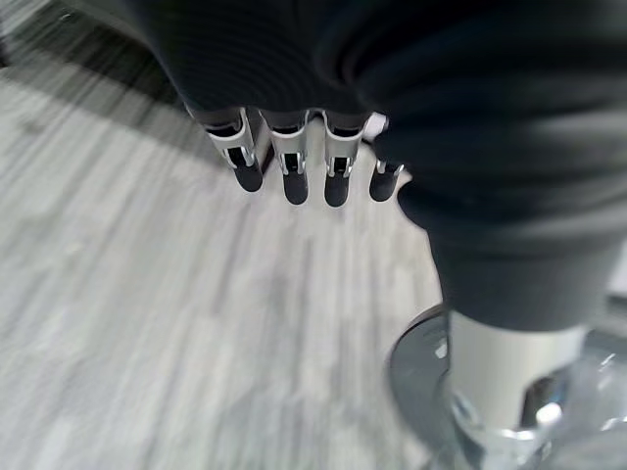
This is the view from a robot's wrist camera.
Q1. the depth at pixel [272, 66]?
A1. 2.8 inches or so.

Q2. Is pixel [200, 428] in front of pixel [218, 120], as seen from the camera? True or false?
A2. false

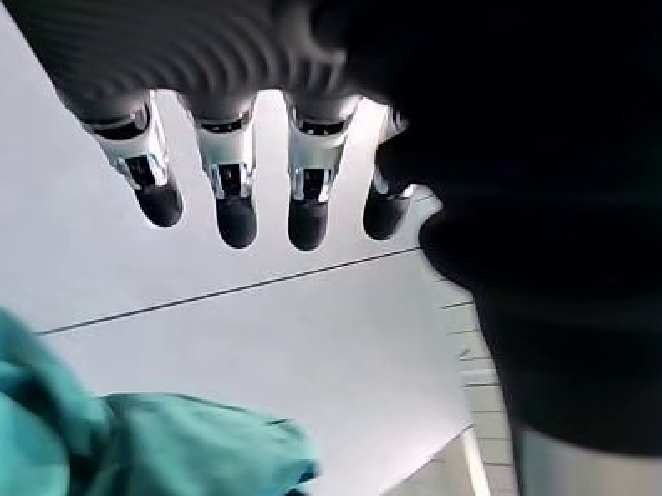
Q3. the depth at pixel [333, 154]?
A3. 7.1 inches or so.

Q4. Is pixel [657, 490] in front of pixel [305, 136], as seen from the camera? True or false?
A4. true

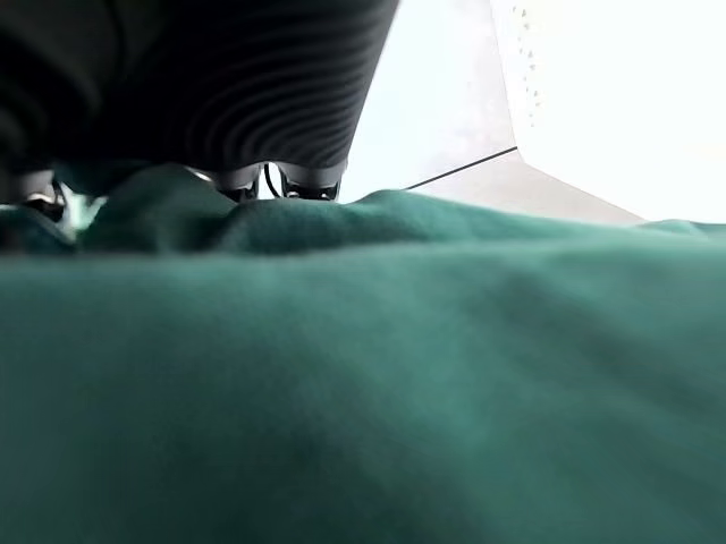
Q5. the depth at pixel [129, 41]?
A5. 2.5 inches or so.

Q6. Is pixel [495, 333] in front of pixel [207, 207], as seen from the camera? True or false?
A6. true

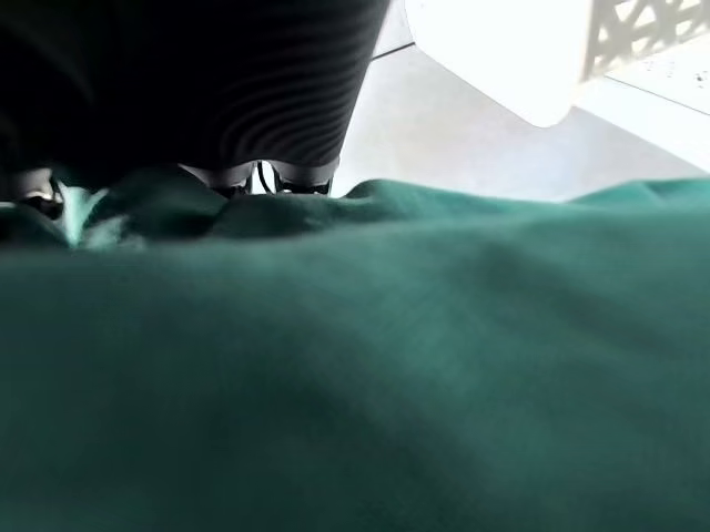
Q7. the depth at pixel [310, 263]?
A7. 2.7 inches or so.

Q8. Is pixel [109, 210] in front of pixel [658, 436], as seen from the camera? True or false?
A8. false

